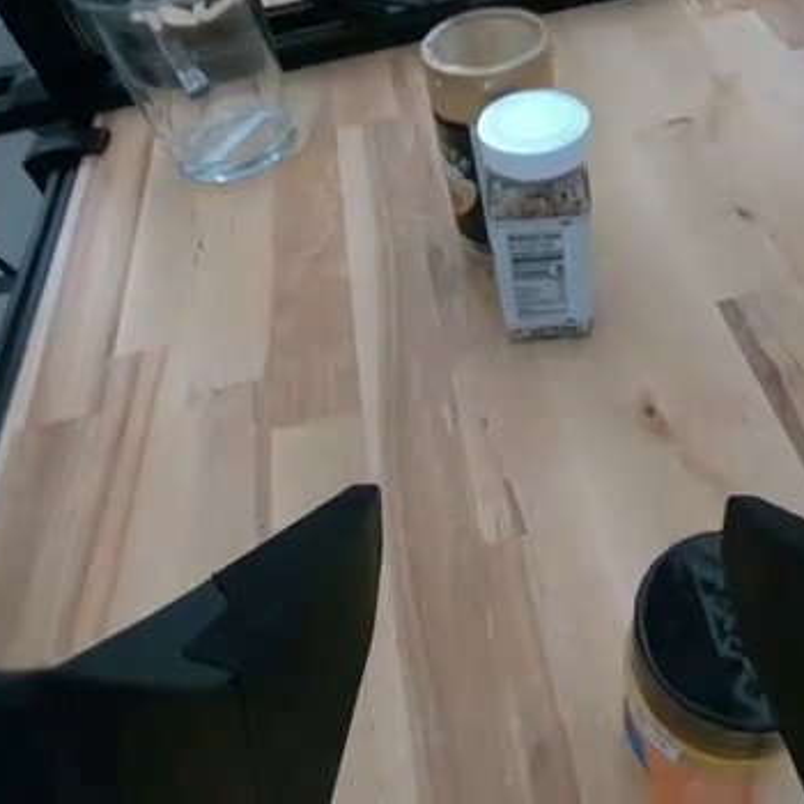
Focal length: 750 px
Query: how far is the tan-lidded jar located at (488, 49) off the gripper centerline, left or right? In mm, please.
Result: 11 mm to the left.
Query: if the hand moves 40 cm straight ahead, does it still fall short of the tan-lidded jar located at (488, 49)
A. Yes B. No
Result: B.
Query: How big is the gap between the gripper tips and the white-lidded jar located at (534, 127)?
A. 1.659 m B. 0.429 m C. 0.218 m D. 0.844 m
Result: C.
